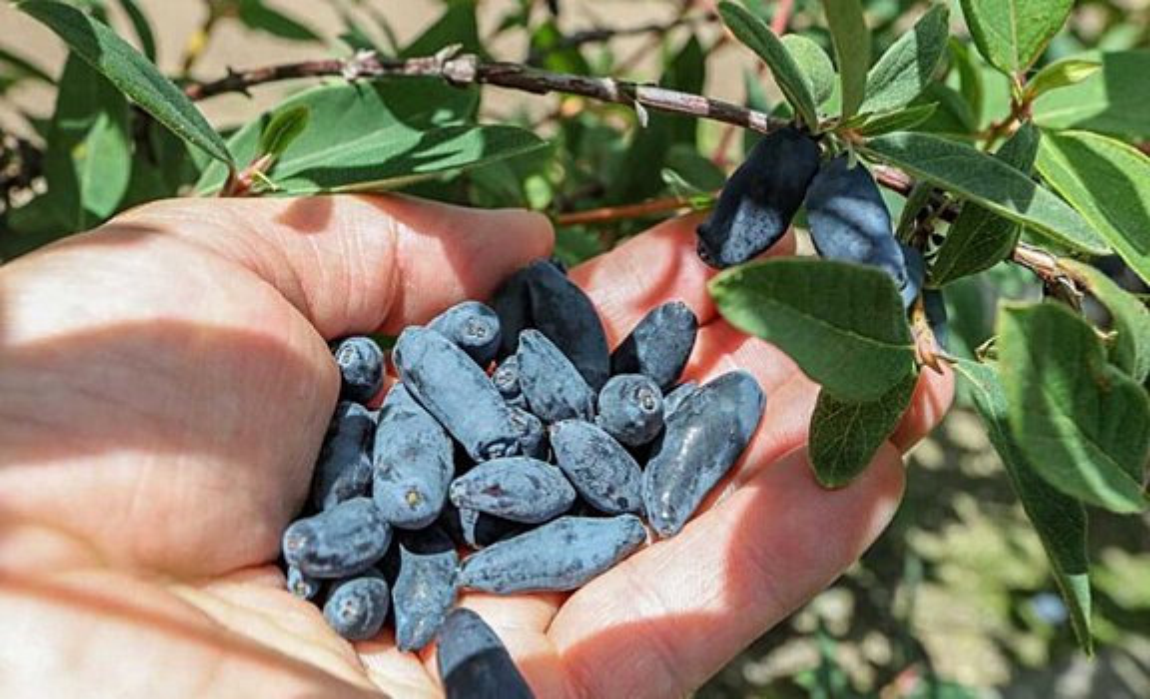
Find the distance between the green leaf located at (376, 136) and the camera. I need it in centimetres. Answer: 30.2 cm
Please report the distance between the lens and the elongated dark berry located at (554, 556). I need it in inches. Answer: 11.6 in
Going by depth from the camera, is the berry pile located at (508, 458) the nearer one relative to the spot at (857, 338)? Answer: no
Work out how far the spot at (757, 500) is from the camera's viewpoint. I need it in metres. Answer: 0.297 m
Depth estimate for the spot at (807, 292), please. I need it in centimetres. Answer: 21.8 cm
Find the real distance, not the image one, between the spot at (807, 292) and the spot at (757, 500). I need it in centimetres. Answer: 8.3 cm
